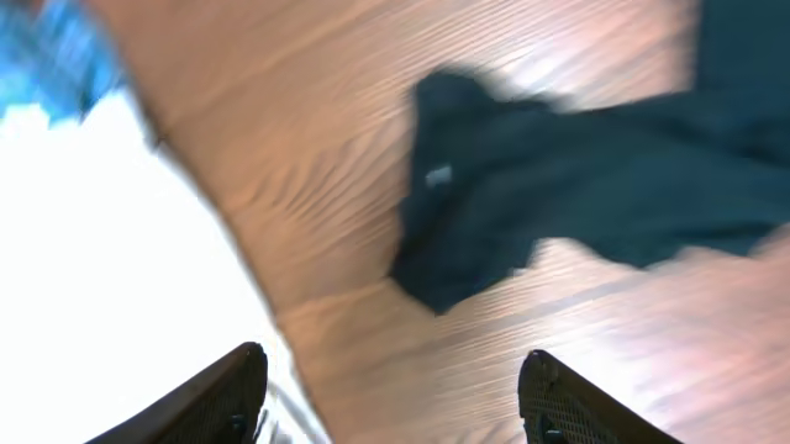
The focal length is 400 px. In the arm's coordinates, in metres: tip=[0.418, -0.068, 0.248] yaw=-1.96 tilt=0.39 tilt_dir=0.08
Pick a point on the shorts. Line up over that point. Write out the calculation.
Shorts: at (494, 185)
Where the gripper would land: (448, 231)
Error right in the picture ≈ 0.035 m
Error up in the picture ≈ 0.038 m
Picture right, in the arm's axes = (cos(yaw), sin(yaw)) = (cos(-1.96), sin(-1.96)) = (-0.379, -0.925)
Picture up, in the arm's axes = (-sin(yaw), cos(yaw)) = (0.925, -0.379)
Move = error right × picture right + error up × picture up = 0.035 × (-0.379, -0.925) + 0.038 × (0.925, -0.379) = (0.022, -0.047) m
Goal = tip + move = (0.418, -0.068) + (0.022, -0.047) = (0.440, -0.115) m
Length of the move = √(0.022² + (-0.047)²) = 0.052 m
Already lined up (within 0.02 m)? 0.052 ≥ 0.02, so no
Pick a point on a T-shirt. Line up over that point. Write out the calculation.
T-shirt: at (580, 196)
Where the gripper would land: (448, 231)
Error right in the picture ≈ 0.101 m
Error up in the picture ≈ 0.032 m
Picture right, in the arm's axes = (cos(yaw), sin(yaw)) = (cos(-1.96), sin(-1.96)) = (-0.379, -0.925)
Picture up, in the arm's axes = (-sin(yaw), cos(yaw)) = (0.925, -0.379)
Move = error right × picture right + error up × picture up = 0.101 × (-0.379, -0.925) + 0.032 × (0.925, -0.379) = (-0.009, -0.106) m
Goal = tip + move = (0.418, -0.068) + (-0.009, -0.106) = (0.409, -0.174) m
Length of the move = √((-0.009)² + (-0.106)²) = 0.106 m
Already lined up (within 0.02 m)? 0.106 ≥ 0.02, so no
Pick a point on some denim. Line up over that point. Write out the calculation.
Denim: at (45, 62)
Where the gripper would land: (448, 231)
Error right in the picture ≈ -0.350 m
Error up in the picture ≈ 0.140 m
Picture right, in the arm's axes = (cos(yaw), sin(yaw)) = (cos(-1.96), sin(-1.96)) = (-0.379, -0.925)
Picture up, in the arm's axes = (-sin(yaw), cos(yaw)) = (0.925, -0.379)
Move = error right × picture right + error up × picture up = -0.350 × (-0.379, -0.925) + 0.140 × (0.925, -0.379) = (0.262, 0.271) m
Goal = tip + move = (0.418, -0.068) + (0.262, 0.271) = (0.680, 0.203) m
Length of the move = √(0.262² + 0.271²) = 0.377 m
Already lined up (within 0.02 m)? 0.377 ≥ 0.02, so no
